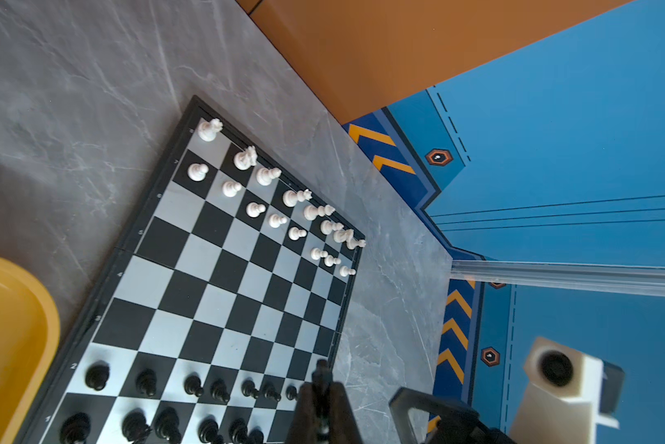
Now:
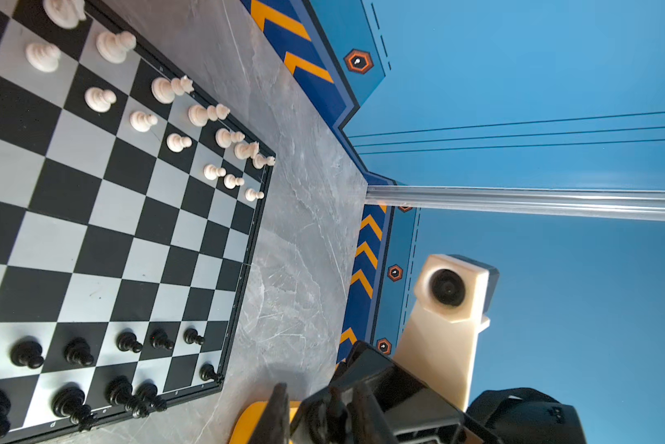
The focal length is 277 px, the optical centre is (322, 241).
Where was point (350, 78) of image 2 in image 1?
[431, 169]
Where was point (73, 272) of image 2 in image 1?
[224, 327]
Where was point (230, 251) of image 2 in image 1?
[325, 320]
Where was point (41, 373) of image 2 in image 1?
[196, 403]
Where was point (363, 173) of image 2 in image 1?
[447, 248]
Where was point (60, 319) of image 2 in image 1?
[213, 362]
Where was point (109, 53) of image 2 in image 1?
[263, 180]
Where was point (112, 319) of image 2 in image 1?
[241, 367]
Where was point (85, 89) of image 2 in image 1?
[247, 204]
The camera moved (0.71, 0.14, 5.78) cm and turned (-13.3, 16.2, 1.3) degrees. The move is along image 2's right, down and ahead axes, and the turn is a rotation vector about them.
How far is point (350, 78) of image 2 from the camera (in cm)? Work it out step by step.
Match in image 1: (431, 169)
Lens distortion: small, but non-square pixels can throw off triangulation
Depth ≈ 46.5 cm
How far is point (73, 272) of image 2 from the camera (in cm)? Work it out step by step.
Match in image 1: (224, 327)
Lens distortion: small
Corrected for the turn = (224, 327) rotated by (13.3, -16.2, -1.3) degrees = (132, 271)
Parallax in x = 132 - 73 = 59 px
Pixels from centre = 132 - 322 = -190 px
Depth = (focal length * move right - pixels from centre * move ahead) / parallax = (277 * 0.71 - (-190) * 5.78) / 59 = (196.67 - (-1098.2)) / 59 = 1294.87 / 59 = 21.9 cm
